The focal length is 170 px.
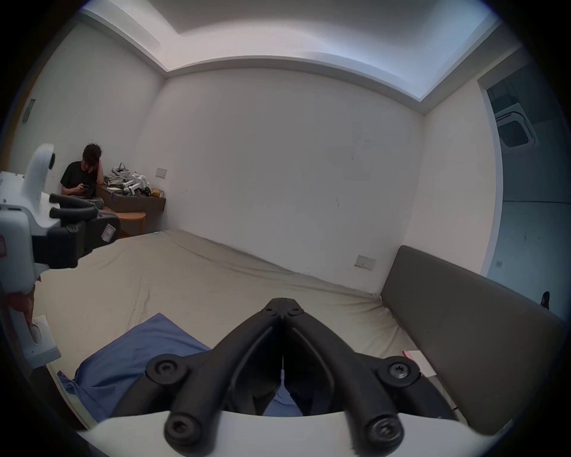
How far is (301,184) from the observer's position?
130.0 centimetres

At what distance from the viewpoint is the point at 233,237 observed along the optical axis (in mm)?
1408

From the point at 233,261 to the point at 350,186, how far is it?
1.076 metres

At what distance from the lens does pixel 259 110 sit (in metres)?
1.271

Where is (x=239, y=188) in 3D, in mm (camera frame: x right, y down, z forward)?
(-386, -338, 1359)

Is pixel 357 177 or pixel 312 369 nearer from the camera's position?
pixel 312 369

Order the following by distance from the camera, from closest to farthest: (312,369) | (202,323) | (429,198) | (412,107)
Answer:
(312,369), (202,323), (429,198), (412,107)

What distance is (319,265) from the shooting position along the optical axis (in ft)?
4.417

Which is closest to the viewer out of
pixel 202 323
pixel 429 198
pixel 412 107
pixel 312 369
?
pixel 312 369

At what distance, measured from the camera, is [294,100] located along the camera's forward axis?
1228mm

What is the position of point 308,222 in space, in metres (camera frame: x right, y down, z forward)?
(0.183, -0.050, 1.323)

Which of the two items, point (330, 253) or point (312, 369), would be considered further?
point (330, 253)

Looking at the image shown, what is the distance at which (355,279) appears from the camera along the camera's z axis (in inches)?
52.02

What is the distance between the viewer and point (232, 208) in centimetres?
138.4

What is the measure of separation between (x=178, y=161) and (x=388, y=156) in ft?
6.500

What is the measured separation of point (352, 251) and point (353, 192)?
47.2 centimetres

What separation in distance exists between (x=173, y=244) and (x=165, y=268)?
1.245ft

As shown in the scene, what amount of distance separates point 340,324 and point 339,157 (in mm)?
1192

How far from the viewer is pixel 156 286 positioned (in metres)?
0.604

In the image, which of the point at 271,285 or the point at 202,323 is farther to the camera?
the point at 271,285

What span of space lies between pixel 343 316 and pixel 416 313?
0.477m

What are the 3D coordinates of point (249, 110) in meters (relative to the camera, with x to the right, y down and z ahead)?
(-0.336, -1.084, 1.280)

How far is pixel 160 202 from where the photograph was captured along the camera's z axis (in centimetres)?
139.8
